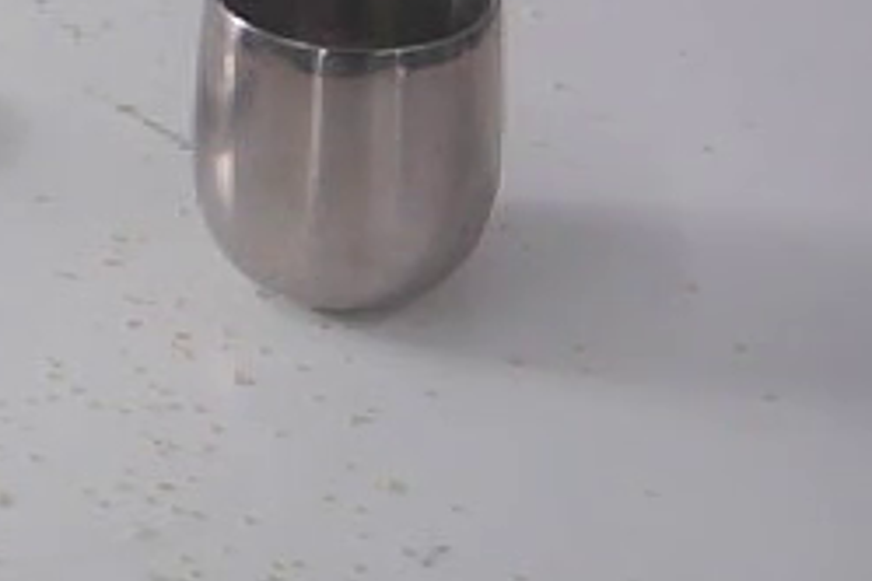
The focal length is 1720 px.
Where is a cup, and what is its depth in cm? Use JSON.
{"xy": [348, 78], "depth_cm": 39.9}
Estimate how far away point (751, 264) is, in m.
0.472
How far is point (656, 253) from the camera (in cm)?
47.6
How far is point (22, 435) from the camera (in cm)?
41.3
